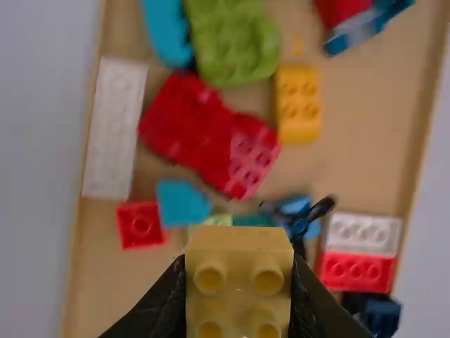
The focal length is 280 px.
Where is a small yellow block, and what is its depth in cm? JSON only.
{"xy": [299, 113], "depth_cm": 20.2}
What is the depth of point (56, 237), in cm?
20.9
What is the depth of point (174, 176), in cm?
21.2
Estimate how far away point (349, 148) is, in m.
0.230
